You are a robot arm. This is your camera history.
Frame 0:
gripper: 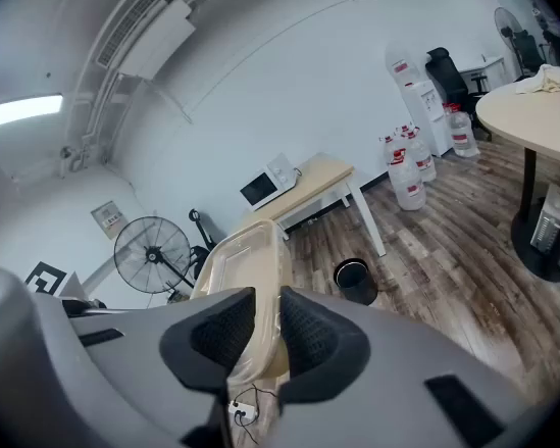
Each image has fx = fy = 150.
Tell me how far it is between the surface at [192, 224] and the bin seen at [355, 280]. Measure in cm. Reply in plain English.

The vector from the surface at [192, 224] to the bin seen at [355, 280] has a length of 258 cm.

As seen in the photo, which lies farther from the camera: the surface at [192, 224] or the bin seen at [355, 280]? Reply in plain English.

Of the pair the surface at [192, 224] and the bin seen at [355, 280], the one farther out is the surface at [192, 224].

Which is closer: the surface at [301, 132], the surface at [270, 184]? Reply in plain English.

In the depth comparison of the surface at [301, 132] and the surface at [270, 184], the closer one is the surface at [270, 184].

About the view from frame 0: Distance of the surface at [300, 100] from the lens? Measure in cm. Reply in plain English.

The distance between the camera and the surface at [300, 100] comes out to 154 cm.

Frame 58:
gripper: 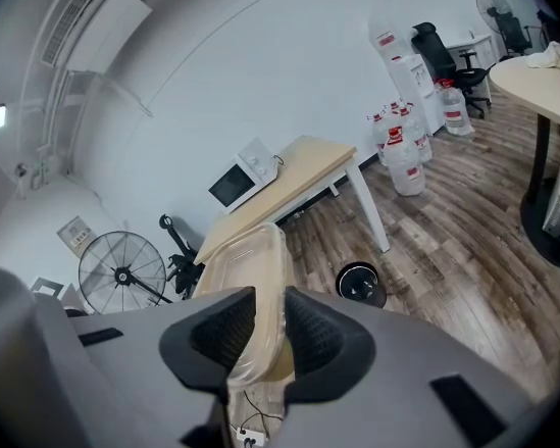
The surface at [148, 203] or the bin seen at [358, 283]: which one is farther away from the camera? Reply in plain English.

Of the surface at [148, 203] and the bin seen at [358, 283], the one with the larger depth is the surface at [148, 203].

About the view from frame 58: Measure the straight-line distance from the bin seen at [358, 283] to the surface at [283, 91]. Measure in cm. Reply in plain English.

The surface at [283, 91] lies at a distance from the bin seen at [358, 283] of about 182 cm.

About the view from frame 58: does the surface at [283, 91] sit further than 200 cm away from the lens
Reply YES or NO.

NO.

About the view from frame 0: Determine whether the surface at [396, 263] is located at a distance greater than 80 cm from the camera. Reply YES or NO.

YES.

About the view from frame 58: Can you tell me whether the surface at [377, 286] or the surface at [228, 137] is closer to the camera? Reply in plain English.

Comparing how far the surface at [377, 286] and the surface at [228, 137] are from the camera, the nearer is the surface at [377, 286].

